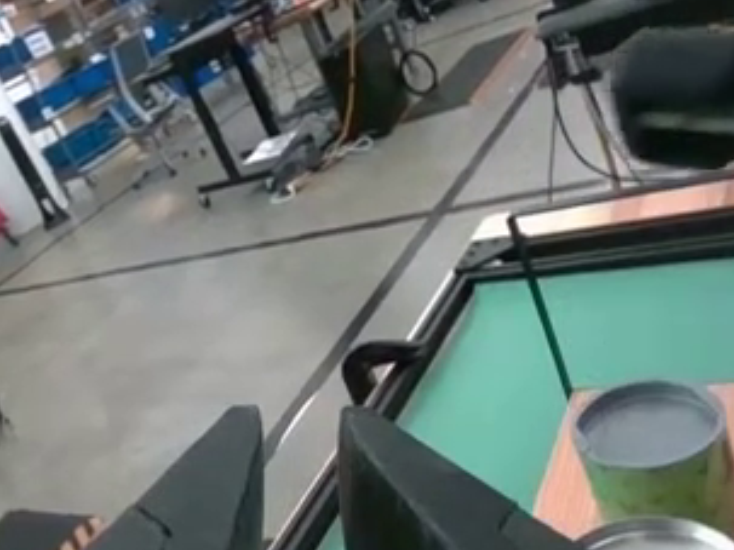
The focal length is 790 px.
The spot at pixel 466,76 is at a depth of 16.8 ft.
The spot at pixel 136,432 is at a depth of 9.0 ft.
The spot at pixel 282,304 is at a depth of 10.6 ft.
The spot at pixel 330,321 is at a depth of 9.6 ft.
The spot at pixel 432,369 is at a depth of 2.4 ft.
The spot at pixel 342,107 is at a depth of 15.5 ft.
